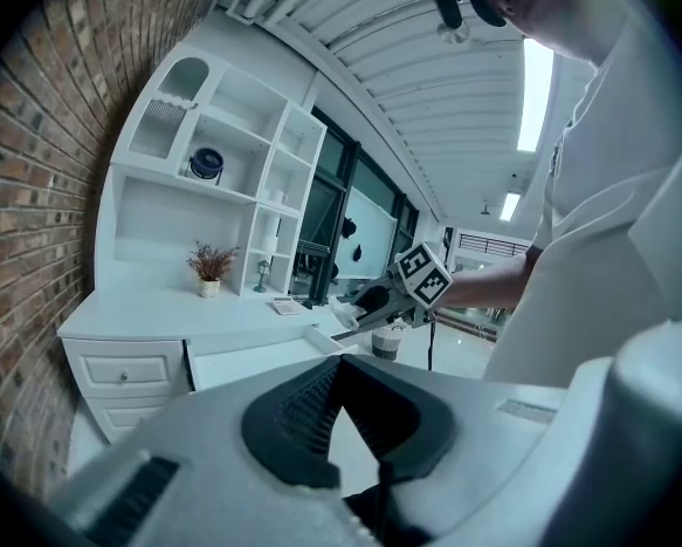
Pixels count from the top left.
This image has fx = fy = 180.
(1) Estimate how far the dried plant at column 209, row 260 lies from the drawer at column 248, row 361 in the physical scene.
Solution: 49.2 cm
(2) How far from the camera would you say point column 476, row 278 is?
Solution: 30.0 cm
(3) What's the camera depth reading for the dried plant at column 209, row 260?
Solution: 70.6 cm
(4) From the camera's point of view, is the drawer at column 248, row 361 or point column 262, row 289 farther away?
Solution: Point column 262, row 289
(5) In this photo, does point column 494, row 257 lie less than 200 cm from the point the shot was taken from?
Solution: No
(6) Camera distance of point column 460, row 129?
Solution: 154.5 cm
(7) Find the distance between point column 411, row 308 and the camera.
Solution: 31.0 cm
